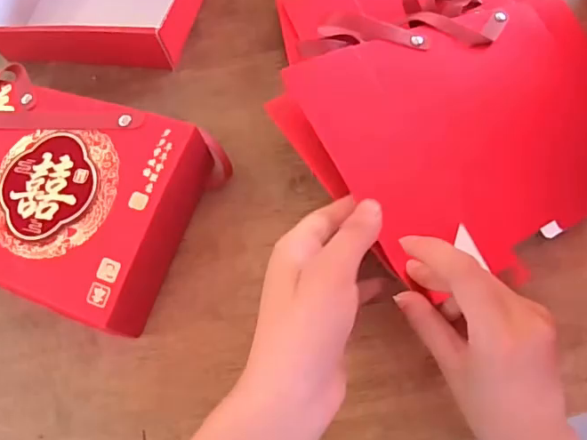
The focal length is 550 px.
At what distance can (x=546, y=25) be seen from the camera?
39.1cm

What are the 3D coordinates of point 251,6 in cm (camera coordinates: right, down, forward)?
(-3.4, -18.0, 43.4)

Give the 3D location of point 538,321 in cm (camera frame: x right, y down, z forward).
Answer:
(11.4, 4.4, 23.4)

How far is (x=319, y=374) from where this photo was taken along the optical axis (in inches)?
9.43

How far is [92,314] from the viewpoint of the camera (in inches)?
11.59

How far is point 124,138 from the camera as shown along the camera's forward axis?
327mm

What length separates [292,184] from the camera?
0.37m

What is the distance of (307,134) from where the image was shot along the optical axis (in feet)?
1.08

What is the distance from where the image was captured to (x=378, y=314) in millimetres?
335

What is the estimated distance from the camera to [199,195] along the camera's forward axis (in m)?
0.37

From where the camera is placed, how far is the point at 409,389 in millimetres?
322
